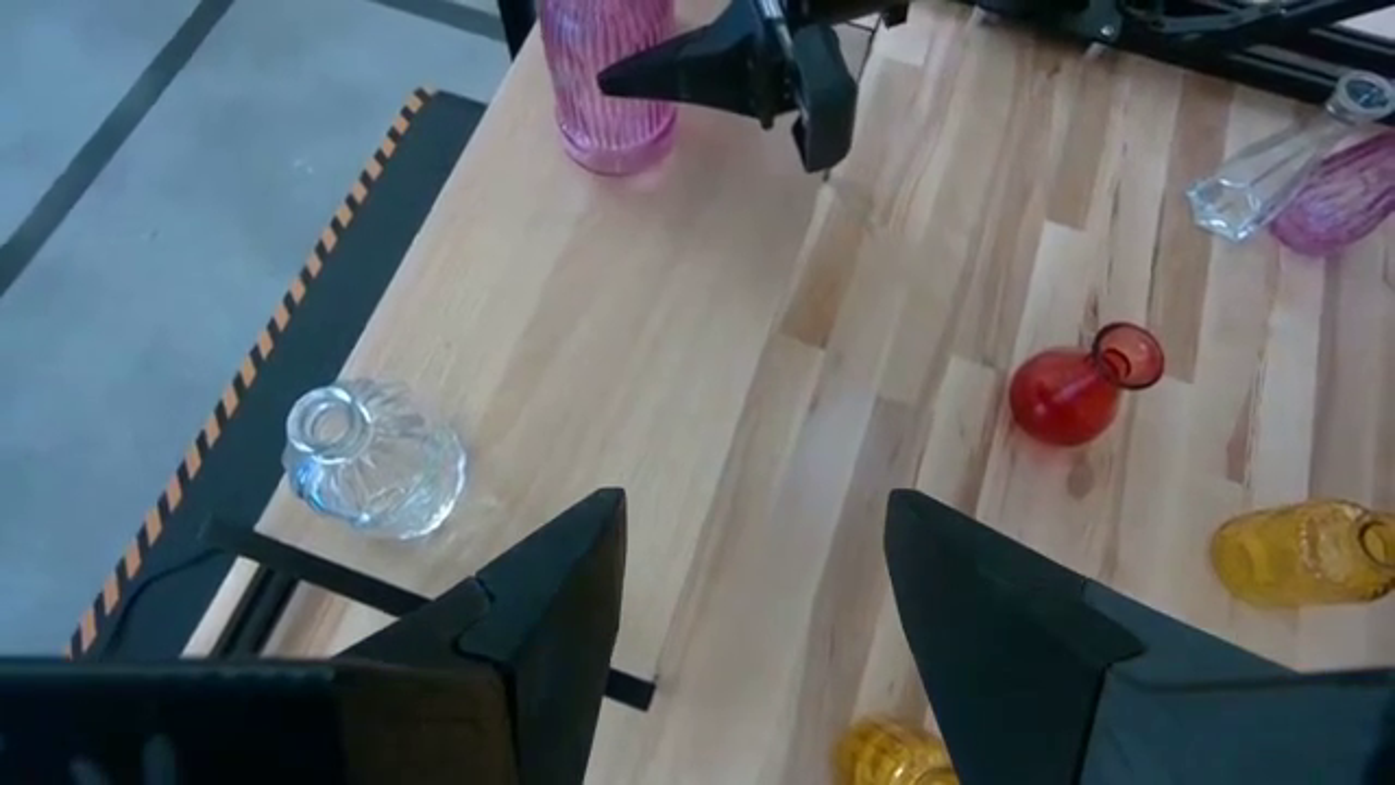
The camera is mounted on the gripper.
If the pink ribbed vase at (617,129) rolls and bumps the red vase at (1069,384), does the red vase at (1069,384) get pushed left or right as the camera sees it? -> Right
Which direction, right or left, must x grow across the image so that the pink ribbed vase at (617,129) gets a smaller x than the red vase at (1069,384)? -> Right
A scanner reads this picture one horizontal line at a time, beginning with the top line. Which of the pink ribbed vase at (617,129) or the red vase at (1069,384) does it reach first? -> The pink ribbed vase
